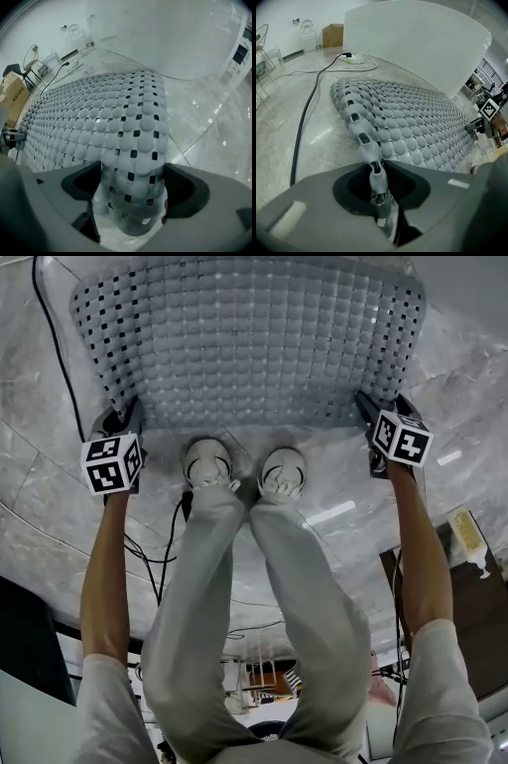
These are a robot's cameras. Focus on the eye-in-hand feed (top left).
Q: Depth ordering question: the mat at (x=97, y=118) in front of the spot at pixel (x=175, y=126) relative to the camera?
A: no
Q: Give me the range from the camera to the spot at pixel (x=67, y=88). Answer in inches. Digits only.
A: 9.8
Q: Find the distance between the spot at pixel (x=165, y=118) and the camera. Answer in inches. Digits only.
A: 4.7
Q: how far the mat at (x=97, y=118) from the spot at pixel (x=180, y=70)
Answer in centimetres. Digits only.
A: 26.7
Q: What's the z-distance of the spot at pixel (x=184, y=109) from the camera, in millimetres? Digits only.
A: 127
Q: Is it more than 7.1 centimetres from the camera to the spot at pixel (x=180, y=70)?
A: yes
